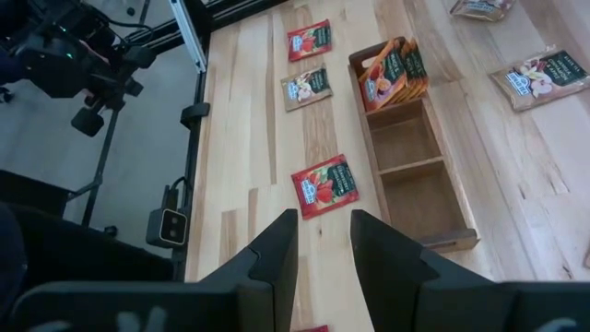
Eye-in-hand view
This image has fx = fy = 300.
side-to-side offset of the wooden tray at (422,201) from fingertips
A rough figure will do. right: 127 millimeters
fingertips to the wooden tray, forward component along the gripper's axis only? A rough figure will do. 196 millimeters
How far do I need to slide sideways to line up with the red sachet at (324,183)? A rough figure will do. right: 26 millimeters
